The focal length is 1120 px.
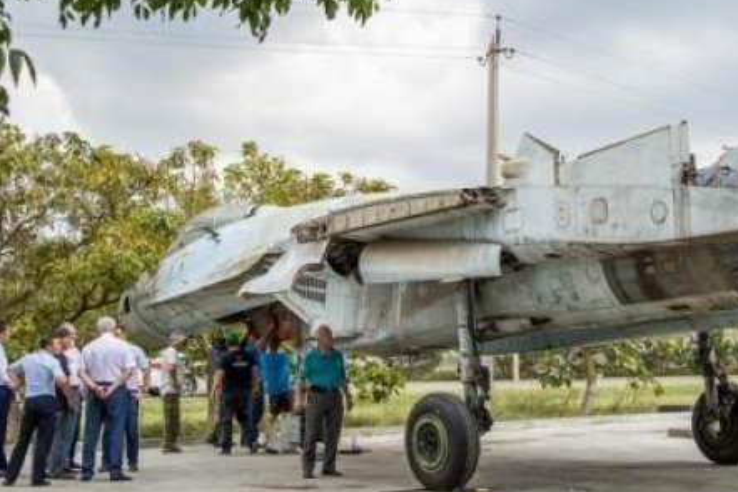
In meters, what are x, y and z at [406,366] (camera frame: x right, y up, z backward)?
(0.70, -2.17, -20.56)

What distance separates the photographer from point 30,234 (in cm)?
2110

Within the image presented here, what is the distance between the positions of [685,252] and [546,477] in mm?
4174

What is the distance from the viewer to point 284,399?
1739 cm

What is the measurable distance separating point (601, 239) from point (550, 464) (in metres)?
5.84

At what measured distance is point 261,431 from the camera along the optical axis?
20743 millimetres

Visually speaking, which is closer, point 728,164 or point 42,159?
point 728,164

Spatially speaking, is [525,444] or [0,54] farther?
[525,444]

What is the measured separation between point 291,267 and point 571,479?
4.09m

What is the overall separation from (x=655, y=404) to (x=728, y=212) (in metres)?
22.8

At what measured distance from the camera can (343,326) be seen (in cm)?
1363

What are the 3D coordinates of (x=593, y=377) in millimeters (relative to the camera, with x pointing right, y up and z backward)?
(5661, -3334, -28149)

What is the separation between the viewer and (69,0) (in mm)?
7385

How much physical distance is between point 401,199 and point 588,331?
10.1 feet

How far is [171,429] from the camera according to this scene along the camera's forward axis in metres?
18.5

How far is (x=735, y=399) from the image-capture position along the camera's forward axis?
45.2 ft

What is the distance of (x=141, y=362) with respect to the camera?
14.7m

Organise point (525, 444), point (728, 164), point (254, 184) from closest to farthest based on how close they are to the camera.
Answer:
point (728, 164) < point (525, 444) < point (254, 184)

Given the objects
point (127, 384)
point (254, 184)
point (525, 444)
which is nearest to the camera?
point (127, 384)

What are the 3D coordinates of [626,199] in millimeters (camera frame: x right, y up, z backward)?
(2285, 410, -9799)

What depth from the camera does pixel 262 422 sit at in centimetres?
1959

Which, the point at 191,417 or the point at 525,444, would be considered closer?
the point at 525,444

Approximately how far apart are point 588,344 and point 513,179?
3.40 m
